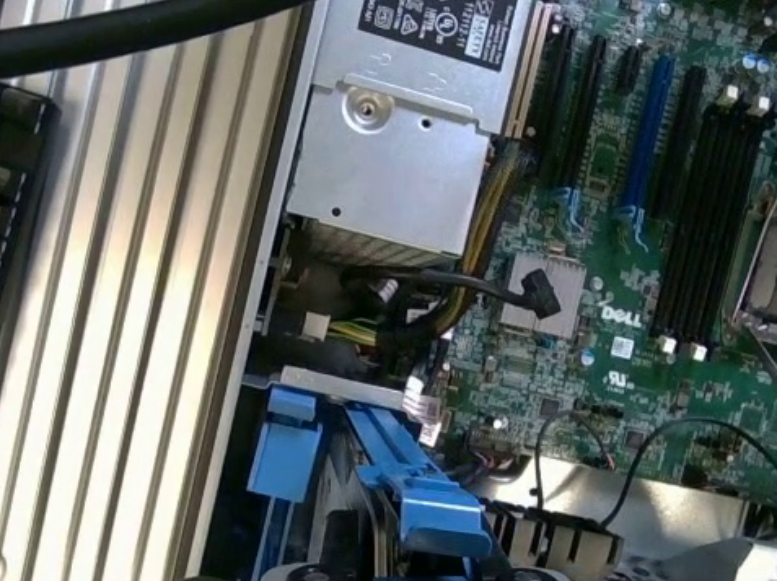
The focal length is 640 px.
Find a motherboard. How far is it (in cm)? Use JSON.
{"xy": [627, 355], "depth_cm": 39.1}
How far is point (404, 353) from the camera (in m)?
0.317
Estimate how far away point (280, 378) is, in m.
0.228
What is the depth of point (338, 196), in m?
0.216
